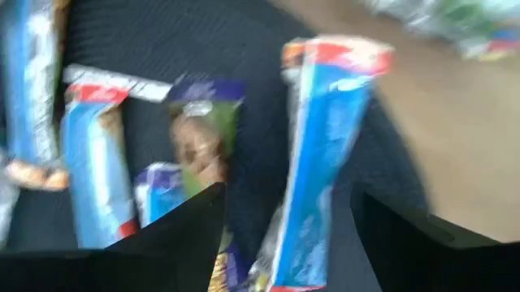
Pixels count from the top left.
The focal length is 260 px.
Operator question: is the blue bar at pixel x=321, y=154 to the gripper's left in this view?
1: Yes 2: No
2
